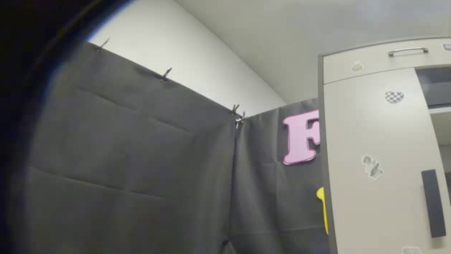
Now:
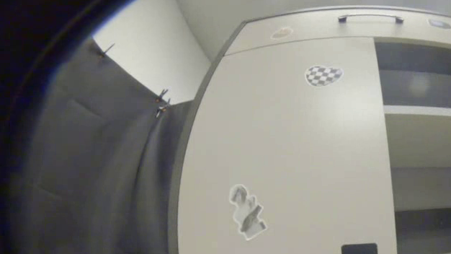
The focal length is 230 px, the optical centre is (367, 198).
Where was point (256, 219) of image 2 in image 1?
[378, 170]
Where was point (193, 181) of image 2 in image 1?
[336, 157]
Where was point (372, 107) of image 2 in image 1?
[424, 114]
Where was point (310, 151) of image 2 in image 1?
[399, 137]
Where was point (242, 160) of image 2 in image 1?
[364, 144]
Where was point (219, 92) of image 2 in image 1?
[334, 109]
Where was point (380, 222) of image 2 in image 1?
[437, 166]
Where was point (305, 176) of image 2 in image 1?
[399, 149]
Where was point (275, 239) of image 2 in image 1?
[389, 178]
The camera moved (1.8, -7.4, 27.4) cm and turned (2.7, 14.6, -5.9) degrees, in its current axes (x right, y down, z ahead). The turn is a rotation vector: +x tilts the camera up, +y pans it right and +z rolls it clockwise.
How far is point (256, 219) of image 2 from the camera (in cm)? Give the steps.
Same point in image 1: (378, 170)
Lens distortion: too large to triangulate
Estimated depth ≈ 21.9 cm
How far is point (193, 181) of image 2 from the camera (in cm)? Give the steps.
Same point in image 1: (336, 157)
Lens distortion: too large to triangulate
Estimated depth ≈ 22.1 cm
